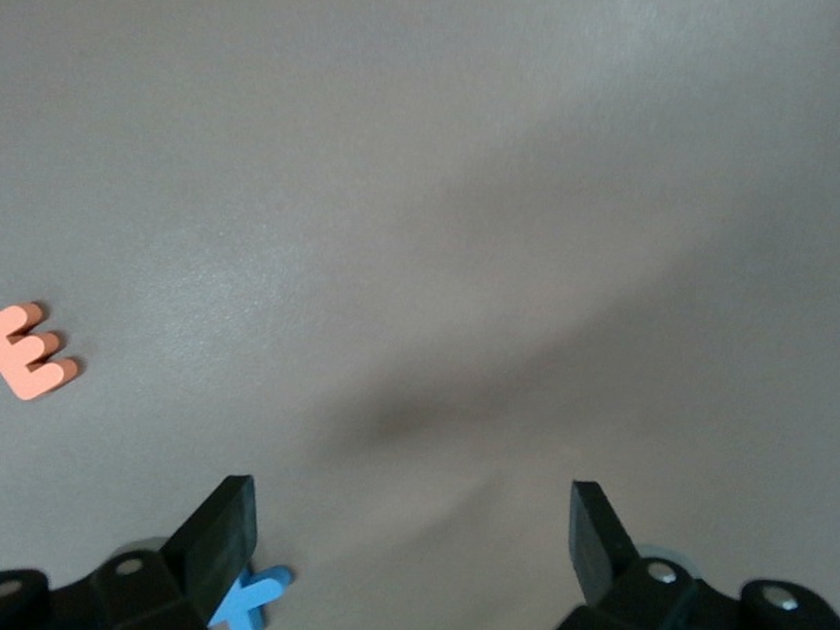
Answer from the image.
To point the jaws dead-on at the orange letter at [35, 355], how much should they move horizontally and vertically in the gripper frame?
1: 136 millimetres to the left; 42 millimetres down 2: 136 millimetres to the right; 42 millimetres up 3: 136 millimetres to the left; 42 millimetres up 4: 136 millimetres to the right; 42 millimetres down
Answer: 3: 136 millimetres to the left; 42 millimetres up
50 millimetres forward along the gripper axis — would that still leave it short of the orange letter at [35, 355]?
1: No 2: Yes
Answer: 1: No
